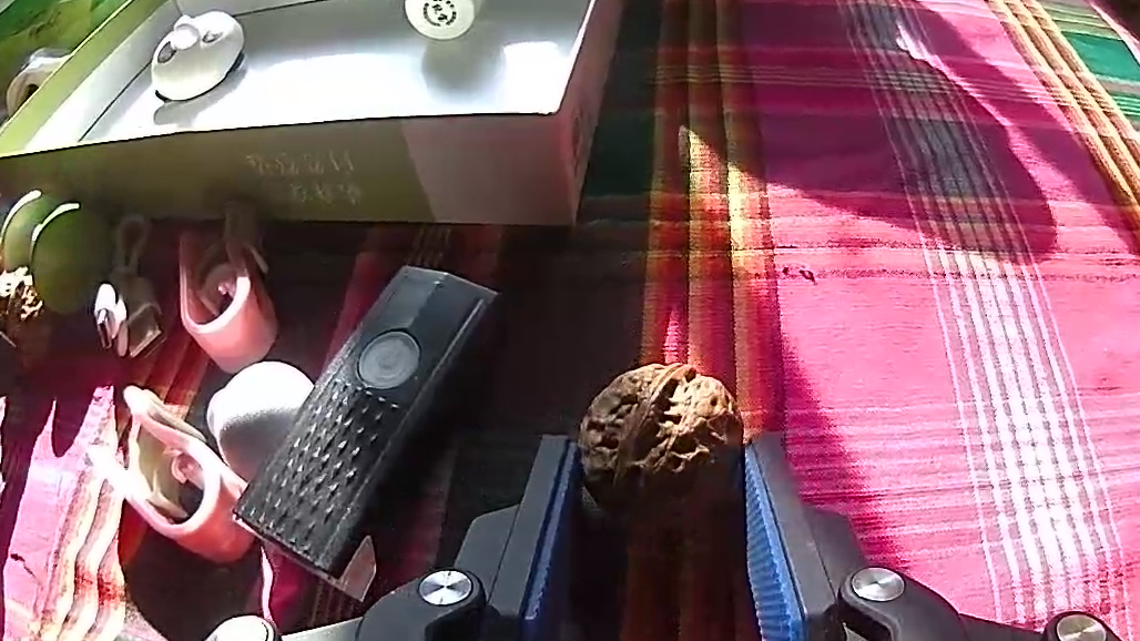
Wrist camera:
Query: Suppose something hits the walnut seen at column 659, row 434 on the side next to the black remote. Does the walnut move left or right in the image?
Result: right
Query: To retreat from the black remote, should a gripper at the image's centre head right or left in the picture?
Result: right
